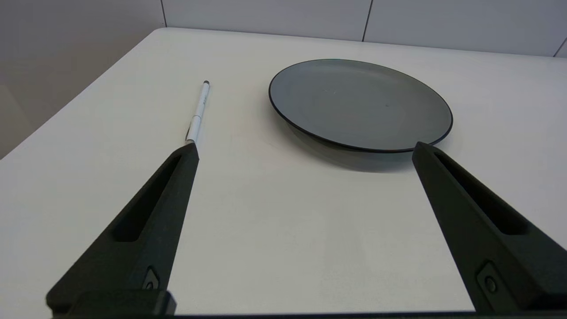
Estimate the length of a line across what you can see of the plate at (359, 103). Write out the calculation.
Real span ≈ 22.0 cm
Edges: (269, 85), (452, 126)
Apparent span = √((452 − 269)² + (126 − 85)²) = 188 px
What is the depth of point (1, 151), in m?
0.84
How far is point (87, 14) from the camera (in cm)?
56.9
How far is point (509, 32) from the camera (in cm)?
57.3
